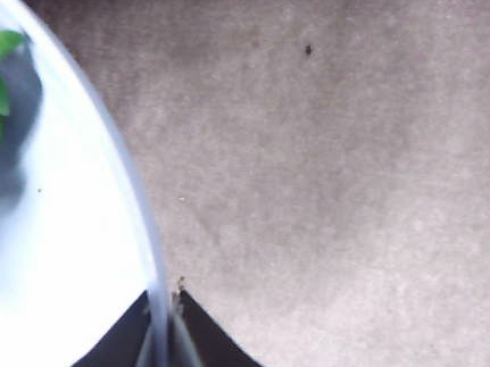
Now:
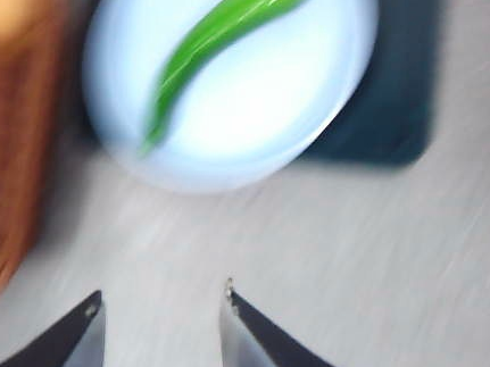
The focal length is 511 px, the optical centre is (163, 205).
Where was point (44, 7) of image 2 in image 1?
out of view
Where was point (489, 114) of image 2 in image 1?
out of view
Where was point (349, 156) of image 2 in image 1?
out of view
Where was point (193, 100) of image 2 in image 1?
out of view
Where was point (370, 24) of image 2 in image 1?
out of view
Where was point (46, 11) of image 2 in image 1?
out of view
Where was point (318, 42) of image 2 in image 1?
out of view
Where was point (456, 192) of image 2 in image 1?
out of view
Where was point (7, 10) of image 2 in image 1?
out of view
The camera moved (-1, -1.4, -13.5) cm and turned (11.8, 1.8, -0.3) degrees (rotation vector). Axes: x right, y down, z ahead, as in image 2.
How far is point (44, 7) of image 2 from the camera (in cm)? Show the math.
Match in image 1: out of view, so can't triangulate
Depth: about 38.2 cm
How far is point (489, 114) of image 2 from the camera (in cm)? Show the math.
Match in image 1: out of view, so can't triangulate
Depth: about 30.8 cm
